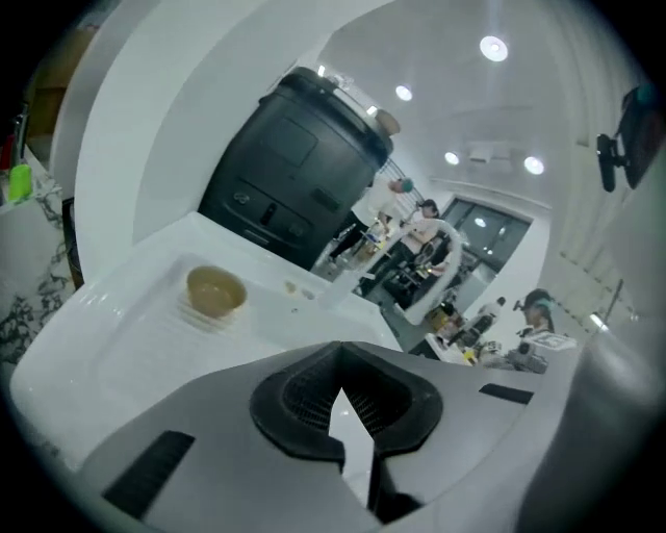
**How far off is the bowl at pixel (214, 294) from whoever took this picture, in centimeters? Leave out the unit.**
26.4

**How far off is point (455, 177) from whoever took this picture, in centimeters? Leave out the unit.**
435.2

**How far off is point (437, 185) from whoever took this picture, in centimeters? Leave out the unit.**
528.0

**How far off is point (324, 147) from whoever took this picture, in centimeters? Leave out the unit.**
46.4

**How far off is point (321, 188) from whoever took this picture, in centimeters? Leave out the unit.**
53.6

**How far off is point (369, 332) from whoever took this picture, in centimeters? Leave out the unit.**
51.5

